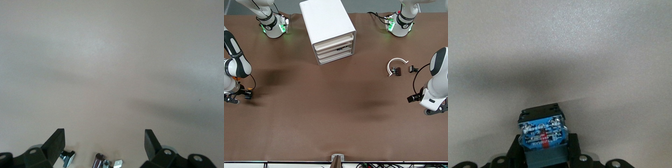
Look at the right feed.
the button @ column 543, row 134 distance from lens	0.145 m.
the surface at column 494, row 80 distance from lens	0.155 m.
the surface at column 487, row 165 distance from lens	0.126 m.
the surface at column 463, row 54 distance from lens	0.149 m.
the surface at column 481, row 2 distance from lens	0.143 m.
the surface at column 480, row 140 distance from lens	0.164 m.
